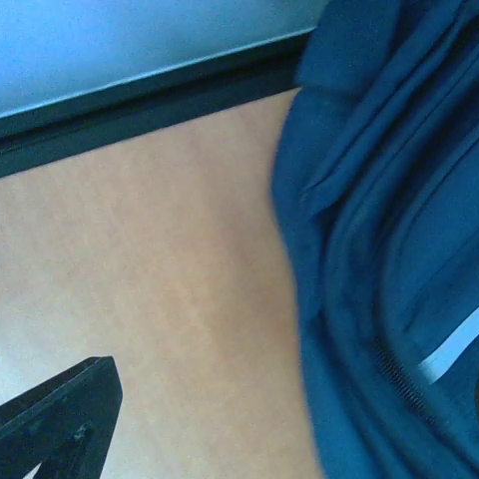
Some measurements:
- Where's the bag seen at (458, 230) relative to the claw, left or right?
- Right
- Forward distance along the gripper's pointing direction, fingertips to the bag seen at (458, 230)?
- 0.075 m
